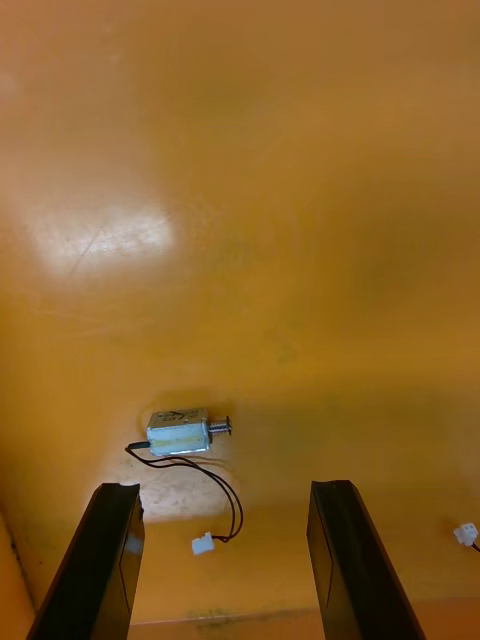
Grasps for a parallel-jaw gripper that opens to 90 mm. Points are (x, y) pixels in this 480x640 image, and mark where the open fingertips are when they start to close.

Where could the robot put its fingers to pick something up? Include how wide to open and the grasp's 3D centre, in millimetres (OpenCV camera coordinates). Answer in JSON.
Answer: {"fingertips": [[173, 383], [188, 468]], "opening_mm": 34, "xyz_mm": [-18, 42, 142]}

